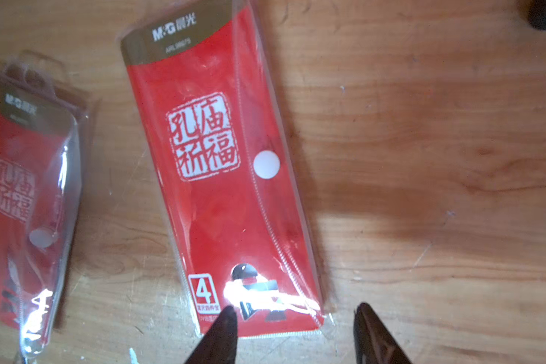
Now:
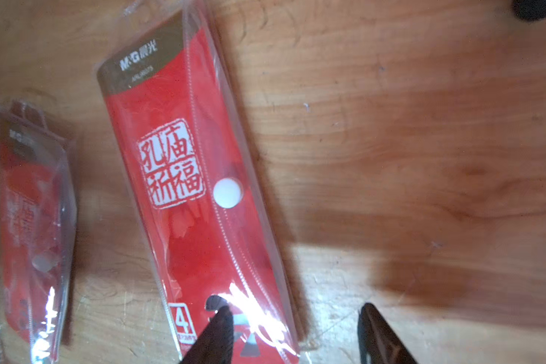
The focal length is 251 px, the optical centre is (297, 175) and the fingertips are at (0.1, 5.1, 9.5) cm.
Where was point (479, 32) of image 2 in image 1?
[498, 36]
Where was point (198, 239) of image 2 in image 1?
[228, 211]
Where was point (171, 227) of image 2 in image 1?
[200, 199]
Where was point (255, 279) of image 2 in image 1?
[285, 249]
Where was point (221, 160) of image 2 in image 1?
[259, 134]
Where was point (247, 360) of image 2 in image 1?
[270, 325]
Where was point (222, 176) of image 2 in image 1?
[259, 149]
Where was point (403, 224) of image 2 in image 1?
[423, 197]
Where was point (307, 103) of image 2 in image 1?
[344, 86]
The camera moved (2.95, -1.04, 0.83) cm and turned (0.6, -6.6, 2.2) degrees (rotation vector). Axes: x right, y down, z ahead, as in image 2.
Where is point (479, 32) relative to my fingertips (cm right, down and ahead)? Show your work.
Same point in image 1: (498, 36)
Lens distortion: small
With the camera's turn undone = (498, 36) rotated by (-0.6, 6.6, -2.2) degrees = (543, 16)
Disparity in x = 543 - 479 = 64 px
Pixels from centre = 543 - 297 = 246 px
Depth = (focal length × move right - pixels from centre × move ahead) / disparity = (251 × 2.95 - 246 × 0.83) / 64 = (740.45 - 204.18) / 64 = 536.27 / 64 = 8.4 cm
Right of the camera ≈ 6.1 cm
Down from the camera ≈ -4.5 cm
From the fingertips = (right, down, depth) - fingertips = (6.1, -4.5, 8.4) - (0.1, 5.1, 9.5) = (6.0, -9.6, -1.1) cm
Between the fingers? no
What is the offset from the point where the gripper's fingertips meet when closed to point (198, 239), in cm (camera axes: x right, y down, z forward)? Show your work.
Same point in image 1: (228, 211)
Lens distortion: small
With the camera's turn undone = (228, 211) rotated by (-0.6, 6.6, -2.2) degrees = (260, 215)
Disparity in x = 260 - 198 = 62 px
Pixels from centre = 260 - 297 = -37 px
Depth = (focal length × move right - pixels from centre × move ahead) / disparity = (251 × 2.95 - (-37) × 0.83) / 62 = (740.45 - (-30.71)) / 62 = 771.16 / 62 = 12.4 cm
Right of the camera ≈ -4.9 cm
Down from the camera ≈ 2.9 cm
From the fingertips = (right, down, depth) - fingertips = (-4.9, 2.9, 12.4) - (0.1, 5.1, 9.5) = (-5.0, -2.2, 2.9) cm
Between the fingers? no
